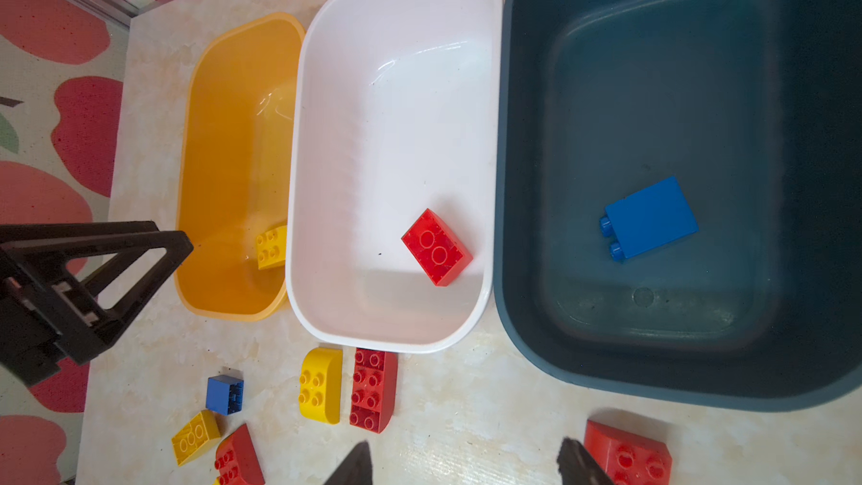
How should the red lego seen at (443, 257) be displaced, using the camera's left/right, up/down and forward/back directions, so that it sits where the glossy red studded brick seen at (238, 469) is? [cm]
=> Left by 21.4 cm, down by 19.8 cm, forward by 8.4 cm
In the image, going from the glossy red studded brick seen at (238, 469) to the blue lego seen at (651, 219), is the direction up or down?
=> Up
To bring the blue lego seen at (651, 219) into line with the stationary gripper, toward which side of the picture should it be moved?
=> Left
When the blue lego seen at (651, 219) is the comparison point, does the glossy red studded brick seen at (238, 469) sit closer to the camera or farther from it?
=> Farther
